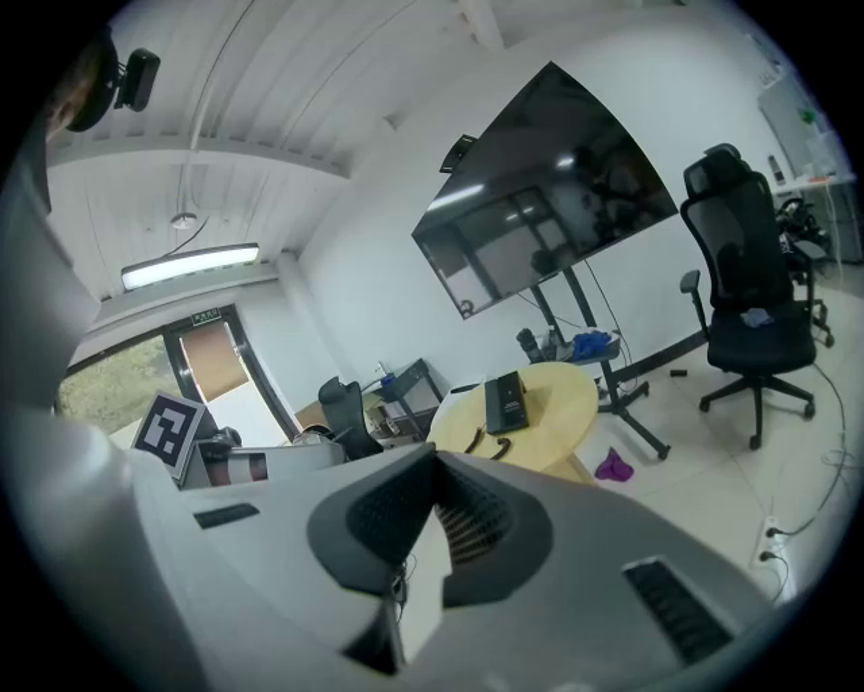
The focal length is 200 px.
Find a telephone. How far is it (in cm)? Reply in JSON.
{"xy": [506, 399], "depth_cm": 54.1}
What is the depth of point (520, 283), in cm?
90.5
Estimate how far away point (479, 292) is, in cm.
110.6
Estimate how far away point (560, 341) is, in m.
0.97
